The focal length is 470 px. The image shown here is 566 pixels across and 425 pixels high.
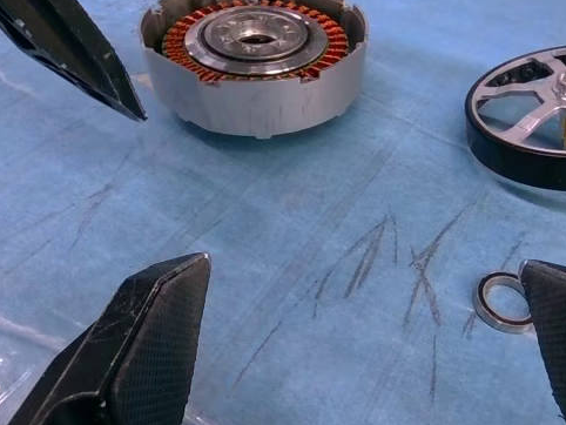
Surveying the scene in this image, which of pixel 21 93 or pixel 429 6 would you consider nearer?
pixel 21 93

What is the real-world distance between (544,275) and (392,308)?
5.6 centimetres

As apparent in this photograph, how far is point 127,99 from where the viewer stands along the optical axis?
0.505ft

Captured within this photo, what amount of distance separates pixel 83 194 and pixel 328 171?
0.094 metres

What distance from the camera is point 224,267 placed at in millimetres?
155

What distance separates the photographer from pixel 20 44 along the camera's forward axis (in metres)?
0.139

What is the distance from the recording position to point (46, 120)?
0.696 feet

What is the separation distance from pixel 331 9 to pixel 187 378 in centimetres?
18.3

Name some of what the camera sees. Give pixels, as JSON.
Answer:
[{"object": "small ring", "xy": [502, 298]}]

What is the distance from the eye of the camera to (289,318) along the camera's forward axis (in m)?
0.141

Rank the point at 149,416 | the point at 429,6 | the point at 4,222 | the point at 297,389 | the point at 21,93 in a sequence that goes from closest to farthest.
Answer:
1. the point at 149,416
2. the point at 297,389
3. the point at 4,222
4. the point at 21,93
5. the point at 429,6

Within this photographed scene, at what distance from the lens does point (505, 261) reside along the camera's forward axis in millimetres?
151

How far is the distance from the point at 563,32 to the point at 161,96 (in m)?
0.236

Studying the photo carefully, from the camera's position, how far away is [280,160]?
0.621 feet

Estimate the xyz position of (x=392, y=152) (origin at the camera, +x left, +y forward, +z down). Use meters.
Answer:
(-0.046, 0.190, -0.025)

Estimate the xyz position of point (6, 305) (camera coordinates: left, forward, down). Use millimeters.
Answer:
(88, 151, 30)

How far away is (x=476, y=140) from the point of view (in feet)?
0.583

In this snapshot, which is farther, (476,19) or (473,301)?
(476,19)
